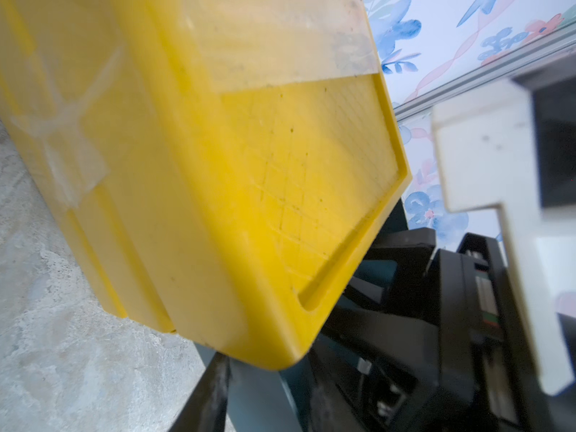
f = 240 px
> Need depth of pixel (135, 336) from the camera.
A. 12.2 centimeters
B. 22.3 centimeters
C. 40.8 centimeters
B
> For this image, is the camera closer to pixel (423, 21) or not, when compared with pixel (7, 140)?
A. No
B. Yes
A
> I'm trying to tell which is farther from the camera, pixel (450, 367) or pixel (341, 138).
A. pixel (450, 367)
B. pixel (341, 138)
B
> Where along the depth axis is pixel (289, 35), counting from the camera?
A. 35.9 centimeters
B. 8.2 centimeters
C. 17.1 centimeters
B
